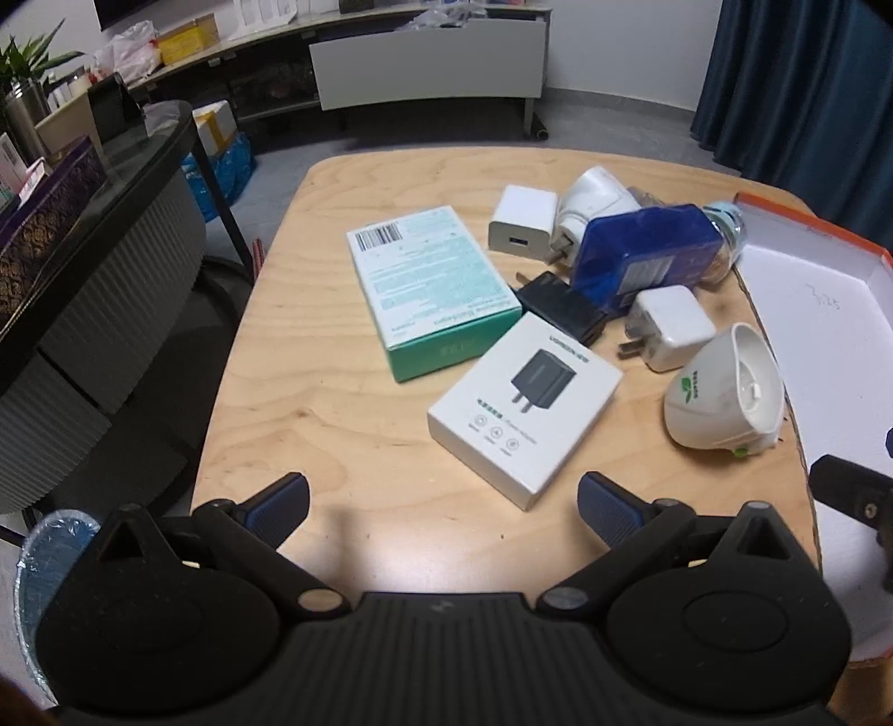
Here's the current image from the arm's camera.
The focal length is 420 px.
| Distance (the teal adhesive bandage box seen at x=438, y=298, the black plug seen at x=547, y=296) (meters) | 0.061 |
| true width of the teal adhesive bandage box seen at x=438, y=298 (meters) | 0.070 |
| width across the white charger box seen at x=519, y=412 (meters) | 0.078 |
